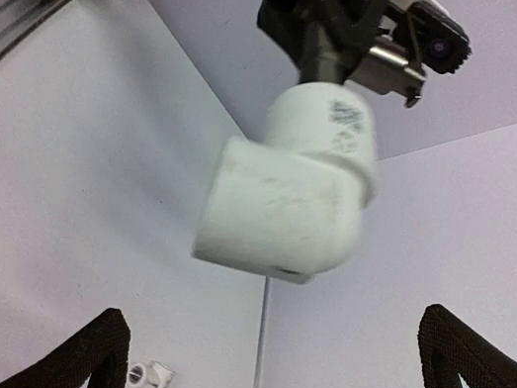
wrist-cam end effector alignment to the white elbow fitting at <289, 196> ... right by 1mm, up by 45mm
